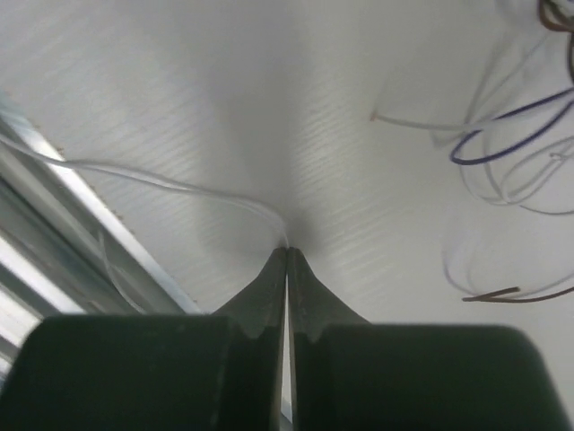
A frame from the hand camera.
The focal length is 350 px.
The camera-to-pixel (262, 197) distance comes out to 14.0 cm.
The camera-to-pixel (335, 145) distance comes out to 13.4 cm.
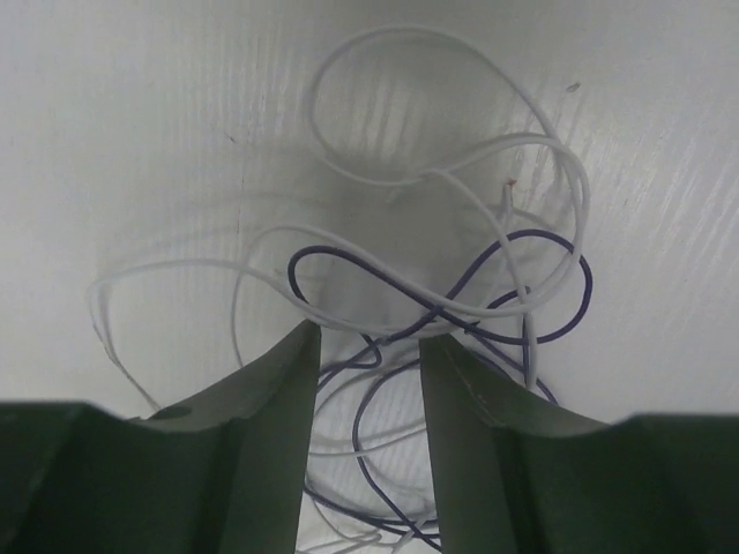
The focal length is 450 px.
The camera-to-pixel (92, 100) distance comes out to 13.8 cm.
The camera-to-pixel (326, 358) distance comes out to 16.1 cm.
